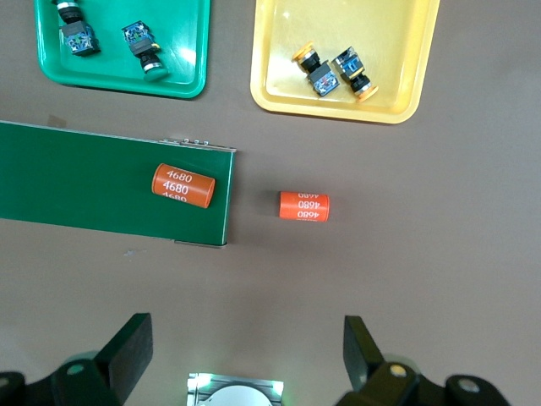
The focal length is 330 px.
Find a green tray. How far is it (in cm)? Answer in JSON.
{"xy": [62, 178], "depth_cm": 49.3}
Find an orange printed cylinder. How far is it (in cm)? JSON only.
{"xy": [177, 183], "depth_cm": 48.3}
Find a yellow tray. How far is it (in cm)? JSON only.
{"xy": [390, 33], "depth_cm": 50.7}
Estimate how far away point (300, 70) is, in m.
0.522
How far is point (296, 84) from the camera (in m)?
0.527
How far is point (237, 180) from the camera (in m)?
0.568
